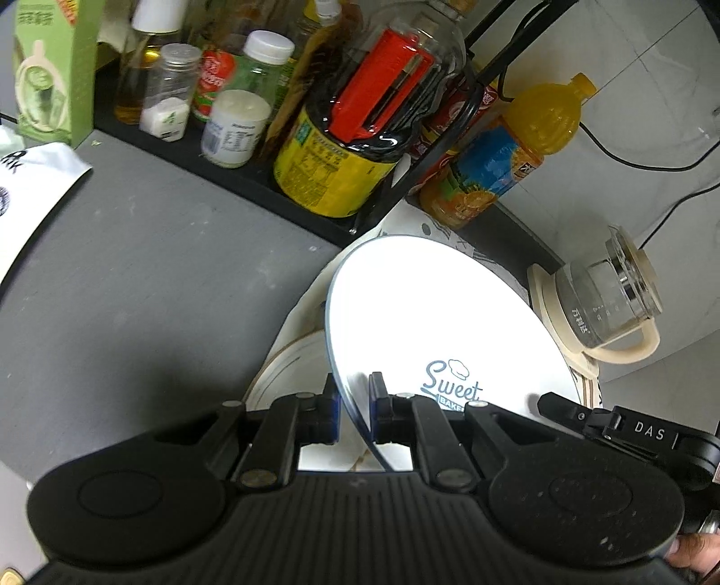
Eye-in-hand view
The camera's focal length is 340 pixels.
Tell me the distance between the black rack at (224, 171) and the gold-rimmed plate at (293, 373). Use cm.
About 18.9 cm
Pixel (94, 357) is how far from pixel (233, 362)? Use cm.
About 10.5 cm
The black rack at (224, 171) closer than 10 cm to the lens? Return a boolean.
False
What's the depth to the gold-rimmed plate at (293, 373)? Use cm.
About 22.1 cm
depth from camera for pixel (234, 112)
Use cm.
About 23.8 cm
